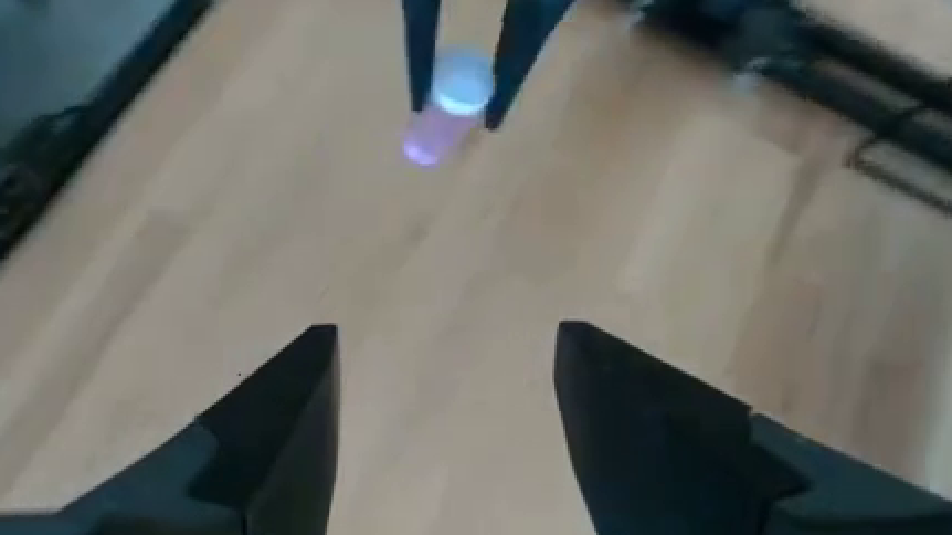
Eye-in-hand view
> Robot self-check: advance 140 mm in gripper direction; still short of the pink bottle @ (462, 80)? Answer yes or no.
Yes
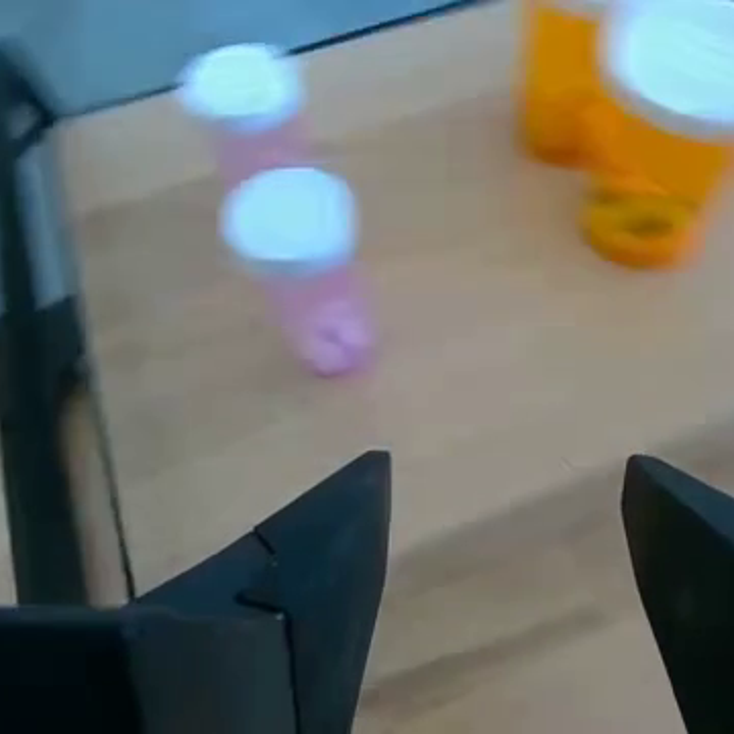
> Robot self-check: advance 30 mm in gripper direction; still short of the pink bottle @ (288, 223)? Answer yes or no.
Yes
